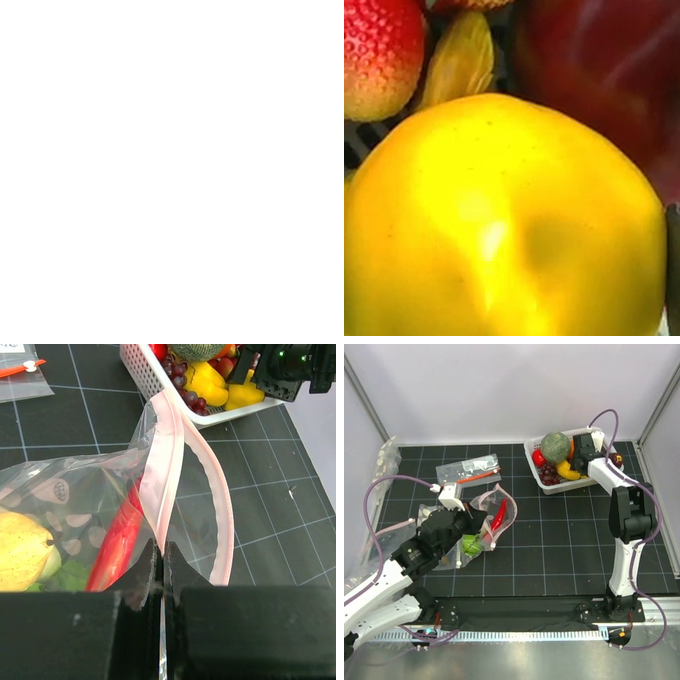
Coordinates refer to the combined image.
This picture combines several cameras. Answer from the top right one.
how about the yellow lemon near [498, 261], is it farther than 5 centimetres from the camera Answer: Yes
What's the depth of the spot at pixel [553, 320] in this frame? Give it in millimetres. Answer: 113 millimetres
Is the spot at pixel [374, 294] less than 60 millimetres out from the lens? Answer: No
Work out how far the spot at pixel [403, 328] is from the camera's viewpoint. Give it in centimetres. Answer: 11.5 centimetres
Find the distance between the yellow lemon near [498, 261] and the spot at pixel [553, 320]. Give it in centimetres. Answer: 1.4 centimetres
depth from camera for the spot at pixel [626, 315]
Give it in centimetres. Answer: 11.9 centimetres
